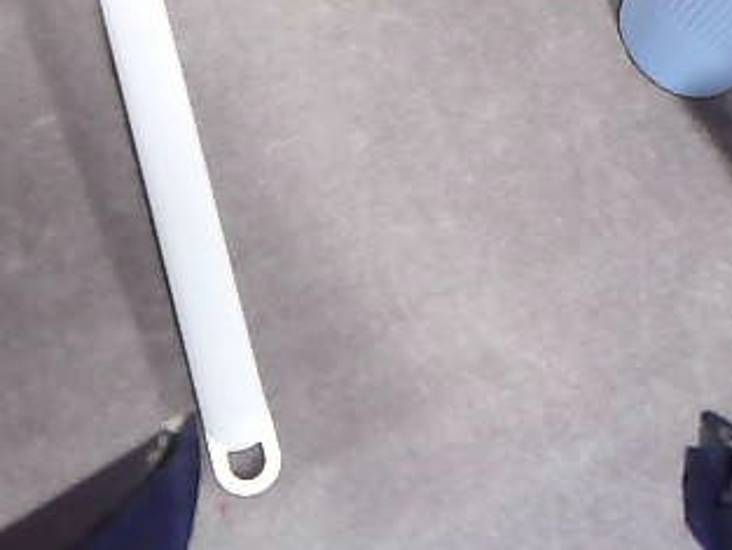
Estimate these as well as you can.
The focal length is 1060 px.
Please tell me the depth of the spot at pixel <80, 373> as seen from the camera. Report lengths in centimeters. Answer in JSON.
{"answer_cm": 32}
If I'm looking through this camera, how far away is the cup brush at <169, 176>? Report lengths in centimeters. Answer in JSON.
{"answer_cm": 33}
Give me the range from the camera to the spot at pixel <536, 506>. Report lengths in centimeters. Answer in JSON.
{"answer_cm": 33}
